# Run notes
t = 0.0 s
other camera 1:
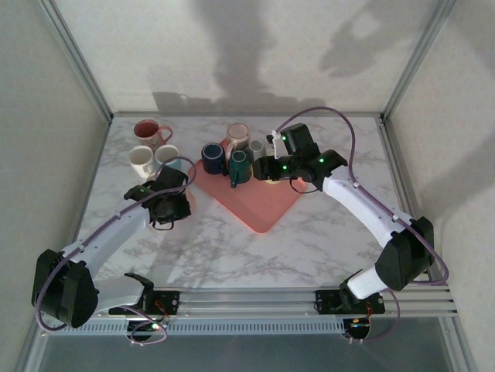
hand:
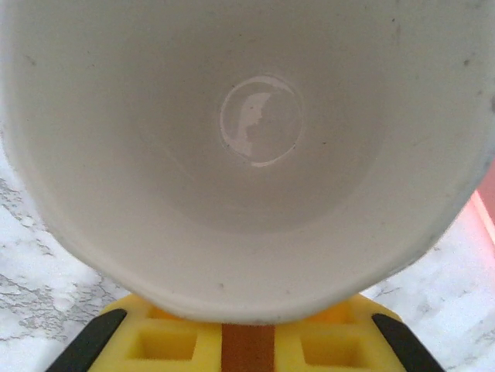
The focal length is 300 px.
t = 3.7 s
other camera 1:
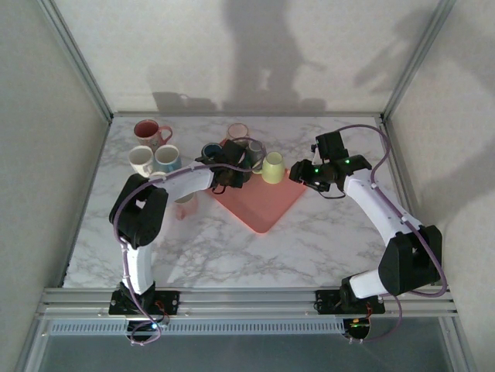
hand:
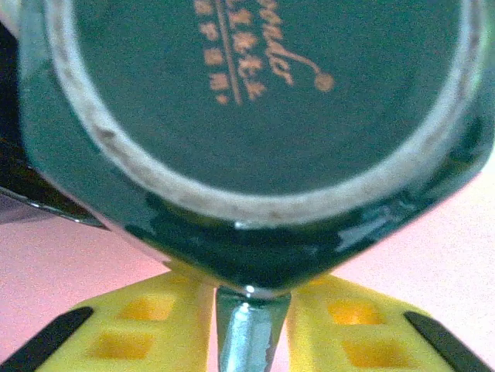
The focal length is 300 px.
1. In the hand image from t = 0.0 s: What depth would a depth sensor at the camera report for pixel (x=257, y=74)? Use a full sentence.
The photo places pixel (x=257, y=74) at a depth of 13.7 cm.
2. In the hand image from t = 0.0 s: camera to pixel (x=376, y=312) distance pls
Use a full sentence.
The camera sees pixel (x=376, y=312) at a depth of 6.4 cm.
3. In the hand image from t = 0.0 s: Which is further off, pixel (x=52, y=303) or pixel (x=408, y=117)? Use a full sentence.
Between pixel (x=52, y=303) and pixel (x=408, y=117), the more distant from the lens is pixel (x=52, y=303).
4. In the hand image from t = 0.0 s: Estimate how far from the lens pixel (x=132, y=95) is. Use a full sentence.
Pixel (x=132, y=95) appears at a camera distance of 8.8 cm.
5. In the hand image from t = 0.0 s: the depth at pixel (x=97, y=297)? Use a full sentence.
Relative to the camera, pixel (x=97, y=297) sits at a depth of 17.8 cm.
